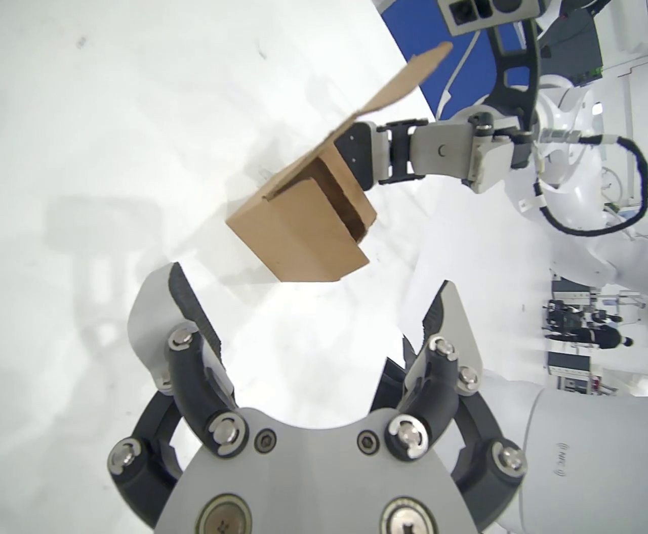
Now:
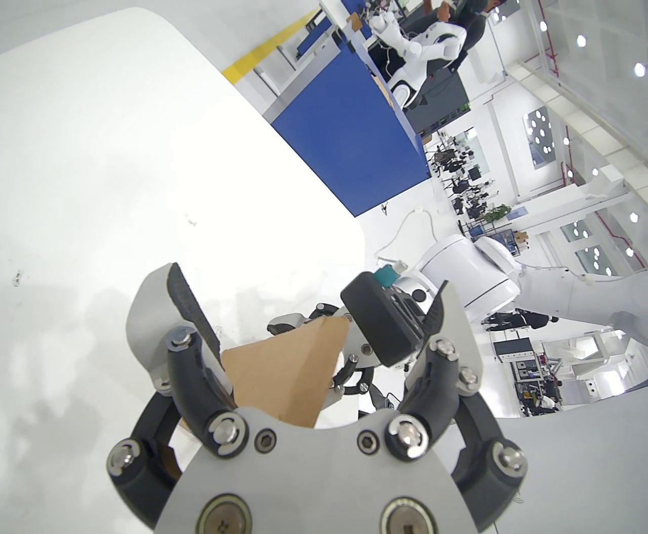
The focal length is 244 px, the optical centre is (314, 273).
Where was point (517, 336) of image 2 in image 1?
[577, 351]
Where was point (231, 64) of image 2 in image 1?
out of view
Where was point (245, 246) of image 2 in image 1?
[315, 103]
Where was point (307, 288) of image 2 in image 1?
hidden
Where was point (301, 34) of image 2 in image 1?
out of view
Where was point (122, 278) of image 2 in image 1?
[182, 77]
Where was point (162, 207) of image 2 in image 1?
[235, 25]
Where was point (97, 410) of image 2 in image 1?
[132, 191]
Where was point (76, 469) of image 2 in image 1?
[96, 237]
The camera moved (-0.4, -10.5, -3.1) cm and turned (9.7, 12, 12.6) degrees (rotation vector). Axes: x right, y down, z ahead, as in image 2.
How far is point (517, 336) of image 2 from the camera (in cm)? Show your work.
Same point in image 1: (577, 351)
Lens distortion: too large to triangulate
Depth by eye ≈ 513.2 cm
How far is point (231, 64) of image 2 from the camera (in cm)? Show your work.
Same point in image 1: out of view, so can't triangulate
Depth by eye ≈ 161.1 cm
